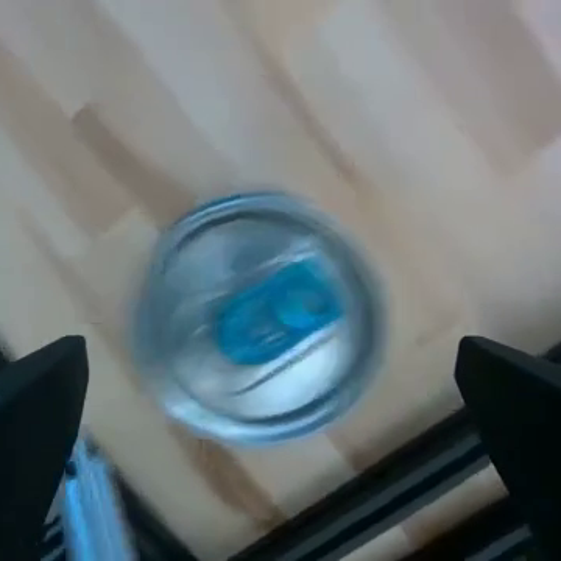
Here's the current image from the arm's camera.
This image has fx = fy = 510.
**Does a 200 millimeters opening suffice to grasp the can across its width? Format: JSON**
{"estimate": true}

